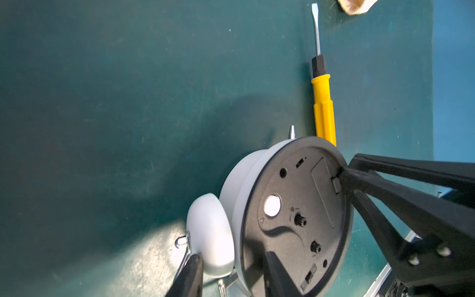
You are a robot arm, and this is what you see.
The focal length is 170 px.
Find how much the latch at (335, 185) is above or below the end effector axis, per the wrist camera. [centimetres] Answer: up by 1.0 cm
Should the TCP slide left or right to align with the latch at (335, 185)? Answer: right
After going 11 cm forward, am I still short of the latch at (335, 185)? True or false? Answer: false
